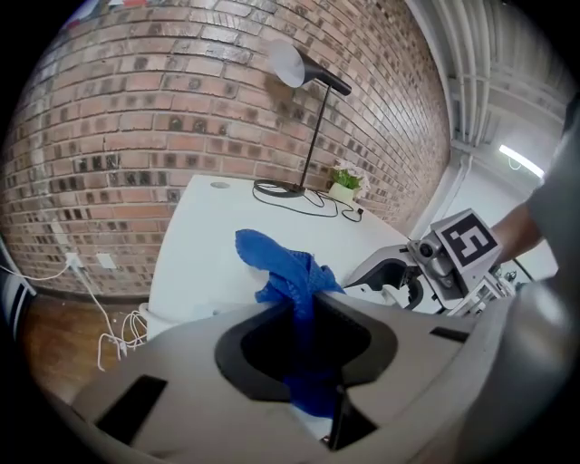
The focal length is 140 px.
Looking at the spot at pixel column 421, row 224 and the cloth seen at column 288, row 272, what sits nearer the lens is the cloth seen at column 288, row 272.
In camera coordinates, the spot at pixel column 223, row 129 has a depth of 13.5 in.
The spot at pixel column 180, row 193 is at a depth of 14.7 in.
The depth of the spot at pixel column 313, row 240 is 11.0 in.
